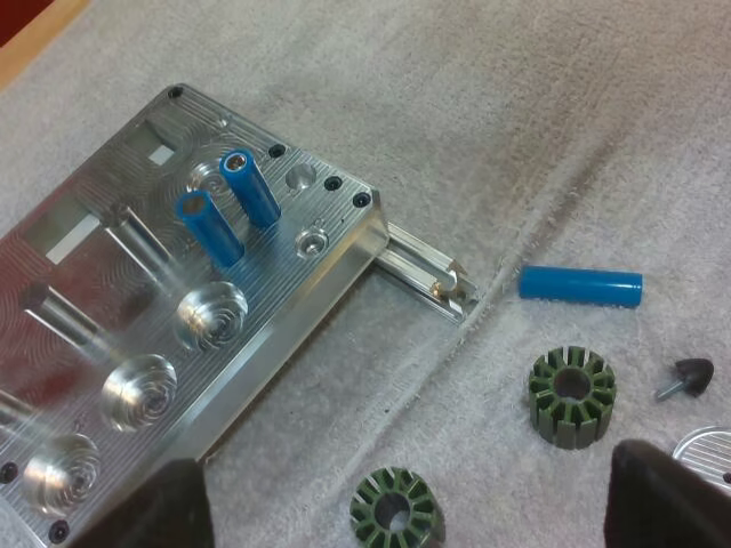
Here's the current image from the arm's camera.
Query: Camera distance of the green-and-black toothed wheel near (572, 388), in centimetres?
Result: Looks like 33.9 centimetres.
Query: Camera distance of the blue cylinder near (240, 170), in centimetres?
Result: Looks like 35.2 centimetres.
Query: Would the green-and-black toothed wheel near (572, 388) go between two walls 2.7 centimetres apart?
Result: no
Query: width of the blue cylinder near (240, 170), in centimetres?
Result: The blue cylinder near (240, 170): about 1.7 centimetres.
